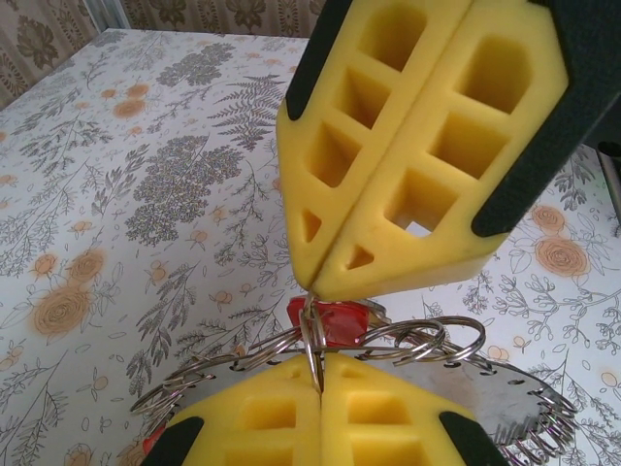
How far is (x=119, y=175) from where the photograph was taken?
394mm

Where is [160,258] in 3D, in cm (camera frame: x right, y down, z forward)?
(-13.1, 2.1, 32.3)

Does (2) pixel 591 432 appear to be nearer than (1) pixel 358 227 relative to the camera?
No

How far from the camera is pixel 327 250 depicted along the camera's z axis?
76 mm

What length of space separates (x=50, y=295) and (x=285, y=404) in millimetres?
315

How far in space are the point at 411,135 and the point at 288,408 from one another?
0.055 meters

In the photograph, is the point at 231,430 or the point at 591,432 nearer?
the point at 231,430

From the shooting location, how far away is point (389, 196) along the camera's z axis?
0.069 meters

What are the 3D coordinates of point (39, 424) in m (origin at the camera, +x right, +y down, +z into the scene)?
(-0.179, 0.124, 0.244)

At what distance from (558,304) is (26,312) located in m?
0.408

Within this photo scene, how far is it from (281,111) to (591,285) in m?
0.305

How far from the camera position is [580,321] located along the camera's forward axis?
266mm

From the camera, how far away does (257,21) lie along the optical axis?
2.040 ft

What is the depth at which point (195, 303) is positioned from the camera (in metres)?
0.294

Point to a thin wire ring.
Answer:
[311,340]

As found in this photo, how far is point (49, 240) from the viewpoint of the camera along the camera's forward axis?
344 mm

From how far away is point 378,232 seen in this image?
0.070 metres

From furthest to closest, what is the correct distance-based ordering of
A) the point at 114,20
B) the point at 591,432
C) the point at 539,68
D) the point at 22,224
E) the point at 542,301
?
the point at 114,20 → the point at 22,224 → the point at 542,301 → the point at 591,432 → the point at 539,68
